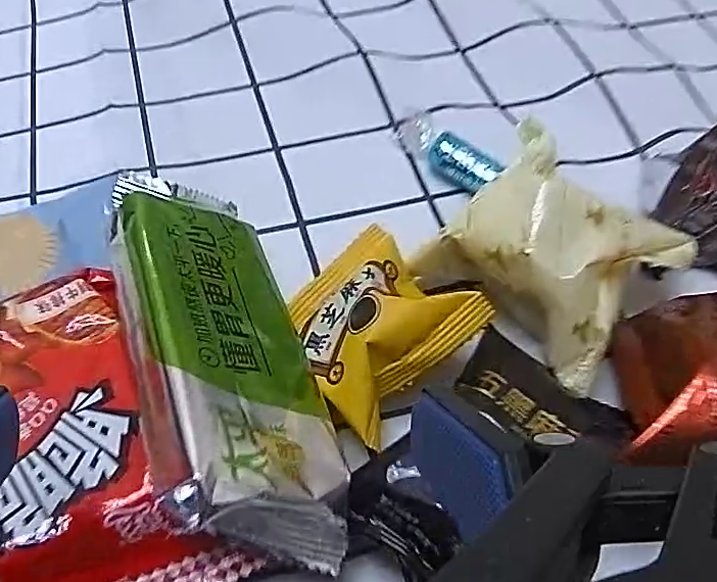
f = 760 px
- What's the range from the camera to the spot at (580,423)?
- About 0.196 m
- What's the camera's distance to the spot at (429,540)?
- About 0.186 m
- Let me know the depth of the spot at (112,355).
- About 0.199 m
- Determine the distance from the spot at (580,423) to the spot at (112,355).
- About 0.127 m
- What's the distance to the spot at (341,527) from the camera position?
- About 0.185 m
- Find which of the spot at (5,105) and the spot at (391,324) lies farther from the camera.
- The spot at (5,105)
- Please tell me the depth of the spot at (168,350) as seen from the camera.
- About 0.185 m
